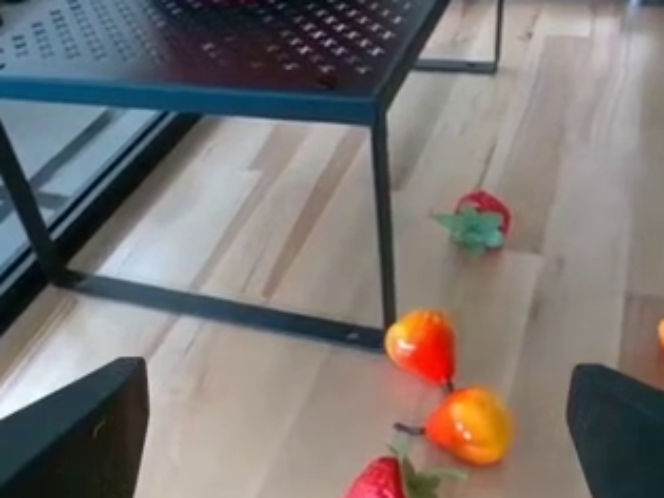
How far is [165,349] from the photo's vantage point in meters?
0.356

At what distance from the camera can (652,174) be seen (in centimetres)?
43.1

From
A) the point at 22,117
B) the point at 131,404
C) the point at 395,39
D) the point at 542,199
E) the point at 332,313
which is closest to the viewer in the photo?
the point at 131,404

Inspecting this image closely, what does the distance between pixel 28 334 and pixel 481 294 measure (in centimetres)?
25.1

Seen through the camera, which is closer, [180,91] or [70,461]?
[70,461]

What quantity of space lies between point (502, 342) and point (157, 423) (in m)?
0.172

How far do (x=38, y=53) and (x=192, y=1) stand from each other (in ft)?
0.273

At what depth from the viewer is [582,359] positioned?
1.060 ft

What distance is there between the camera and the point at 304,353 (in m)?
0.343

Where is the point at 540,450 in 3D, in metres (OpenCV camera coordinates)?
(0.088, 0.085, 0.287)

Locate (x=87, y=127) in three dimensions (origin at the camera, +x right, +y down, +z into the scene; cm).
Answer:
(-86.0, -42.4, 238.2)

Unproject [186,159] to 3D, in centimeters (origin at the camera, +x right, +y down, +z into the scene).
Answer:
(-10.7, -6.5, 50.1)

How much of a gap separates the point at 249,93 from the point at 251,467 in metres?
0.159

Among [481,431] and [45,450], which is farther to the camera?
[481,431]

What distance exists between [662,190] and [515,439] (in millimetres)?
207

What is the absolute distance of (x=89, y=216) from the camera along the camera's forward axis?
0.440 meters

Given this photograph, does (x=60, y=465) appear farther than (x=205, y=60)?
No

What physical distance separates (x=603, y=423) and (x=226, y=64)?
0.239 m

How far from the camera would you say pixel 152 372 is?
34.3 centimetres

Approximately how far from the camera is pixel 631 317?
1.117ft

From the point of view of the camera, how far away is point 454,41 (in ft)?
1.987

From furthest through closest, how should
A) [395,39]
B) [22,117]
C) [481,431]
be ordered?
1. [22,117]
2. [395,39]
3. [481,431]

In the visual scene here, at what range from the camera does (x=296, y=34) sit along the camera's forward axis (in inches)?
12.22
